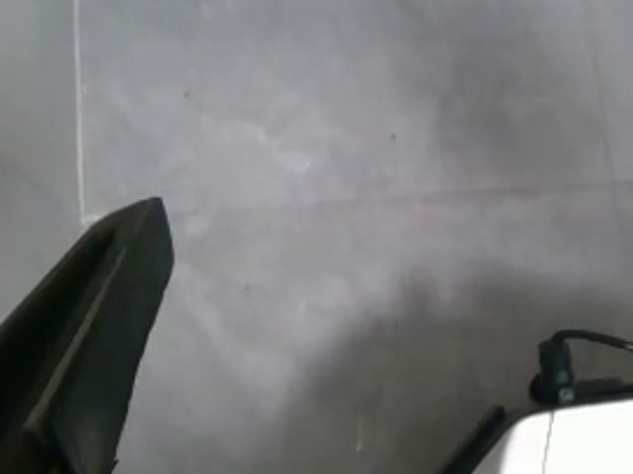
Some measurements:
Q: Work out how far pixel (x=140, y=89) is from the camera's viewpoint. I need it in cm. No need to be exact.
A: 83 cm
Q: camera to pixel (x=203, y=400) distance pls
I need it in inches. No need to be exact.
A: 31 in
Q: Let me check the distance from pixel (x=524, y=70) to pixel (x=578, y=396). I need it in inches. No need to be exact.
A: 17 in
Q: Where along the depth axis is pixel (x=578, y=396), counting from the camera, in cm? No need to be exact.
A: 53 cm
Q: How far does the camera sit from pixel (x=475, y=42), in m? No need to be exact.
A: 0.83 m
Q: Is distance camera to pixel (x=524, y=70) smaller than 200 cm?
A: Yep
